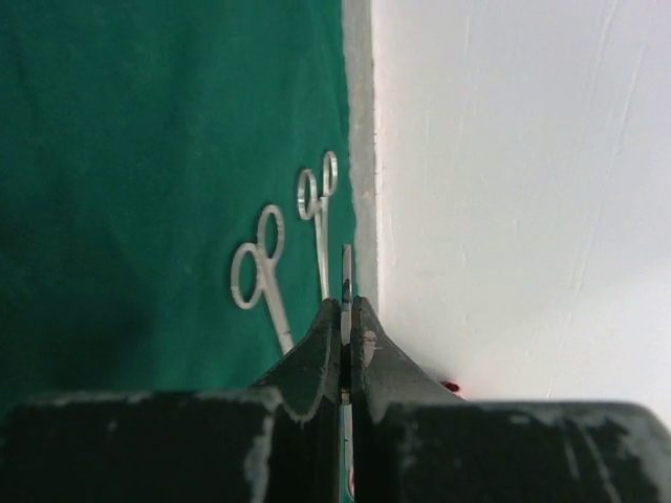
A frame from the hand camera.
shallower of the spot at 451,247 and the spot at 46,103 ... The spot at 46,103
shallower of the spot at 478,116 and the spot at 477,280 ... The spot at 478,116
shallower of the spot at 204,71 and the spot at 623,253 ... The spot at 204,71
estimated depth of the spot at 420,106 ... 0.452 metres
